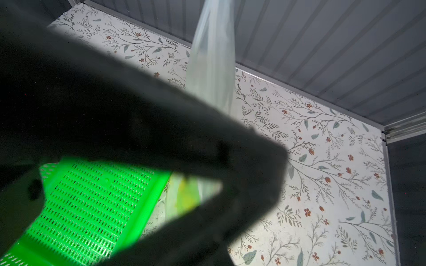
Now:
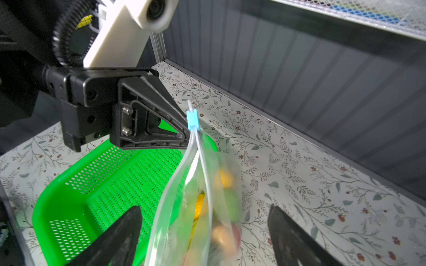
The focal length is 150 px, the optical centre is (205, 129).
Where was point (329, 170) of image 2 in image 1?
[297, 110]
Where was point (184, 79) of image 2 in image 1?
[121, 28]
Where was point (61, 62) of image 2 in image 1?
moved
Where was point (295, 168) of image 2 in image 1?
[268, 115]
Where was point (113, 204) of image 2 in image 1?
[63, 215]
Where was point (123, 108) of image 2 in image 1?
out of view
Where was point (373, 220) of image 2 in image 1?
[334, 146]
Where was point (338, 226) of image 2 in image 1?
[309, 159]
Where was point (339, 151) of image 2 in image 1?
[303, 89]
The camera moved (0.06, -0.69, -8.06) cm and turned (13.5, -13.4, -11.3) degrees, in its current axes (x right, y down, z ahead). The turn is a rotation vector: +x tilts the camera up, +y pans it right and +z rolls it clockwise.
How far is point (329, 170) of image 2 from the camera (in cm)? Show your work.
In image 1: (297, 110)
Lens distortion: small
Corrected for the turn = (297, 110) rotated by (-13.5, 13.4, 11.3) degrees = (355, 172)
Disparity in x = 355 - 329 = 26 px
Pixels from centre = 355 - 205 = 150 px
Depth = (focal length * move right - pixels from centre * move ahead) / disparity = (150 * 0.06 - 150 * (-8.06)) / 26 = (9 - (-1209)) / 26 = 1218 / 26 = 46.8 cm
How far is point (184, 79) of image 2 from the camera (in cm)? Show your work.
In image 1: (121, 28)
Lens distortion: small, but non-square pixels can throw off triangulation
Estimated depth ~ 70.8 cm
